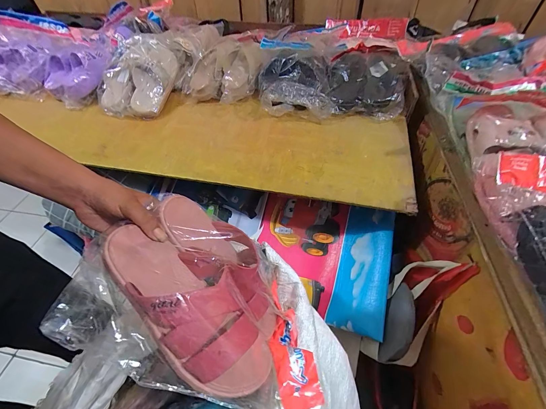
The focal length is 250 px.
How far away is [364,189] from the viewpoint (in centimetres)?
52.5

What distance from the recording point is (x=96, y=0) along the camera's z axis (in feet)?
3.61

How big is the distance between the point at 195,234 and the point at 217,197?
0.32 metres

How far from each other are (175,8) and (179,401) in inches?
55.71

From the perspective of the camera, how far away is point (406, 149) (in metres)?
0.59

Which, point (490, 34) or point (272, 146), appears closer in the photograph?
point (272, 146)

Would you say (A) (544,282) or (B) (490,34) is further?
(B) (490,34)

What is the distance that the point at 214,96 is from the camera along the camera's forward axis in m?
0.70

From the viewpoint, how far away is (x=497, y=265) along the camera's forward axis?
37.5cm

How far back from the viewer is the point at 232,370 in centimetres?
26.5

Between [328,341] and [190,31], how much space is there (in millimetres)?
936

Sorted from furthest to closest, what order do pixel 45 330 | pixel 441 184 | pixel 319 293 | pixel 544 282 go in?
pixel 319 293 > pixel 441 184 > pixel 544 282 > pixel 45 330

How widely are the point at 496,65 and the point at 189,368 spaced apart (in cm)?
88.3

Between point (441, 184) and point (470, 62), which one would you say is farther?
point (470, 62)

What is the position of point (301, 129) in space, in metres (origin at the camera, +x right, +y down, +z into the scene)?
(0.071, -0.189, 0.633)

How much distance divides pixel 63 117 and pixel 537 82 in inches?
45.59

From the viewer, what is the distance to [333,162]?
0.57m

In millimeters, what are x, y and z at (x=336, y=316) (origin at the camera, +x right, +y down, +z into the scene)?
(137, 244, 547)

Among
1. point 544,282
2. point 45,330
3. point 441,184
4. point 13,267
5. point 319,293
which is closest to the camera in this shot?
point 45,330

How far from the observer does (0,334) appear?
0.48 meters

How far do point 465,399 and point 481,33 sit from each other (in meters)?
0.91

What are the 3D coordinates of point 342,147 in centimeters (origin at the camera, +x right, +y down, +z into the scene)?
(16.4, -13.4, 59.5)

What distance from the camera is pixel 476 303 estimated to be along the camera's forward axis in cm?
40.8
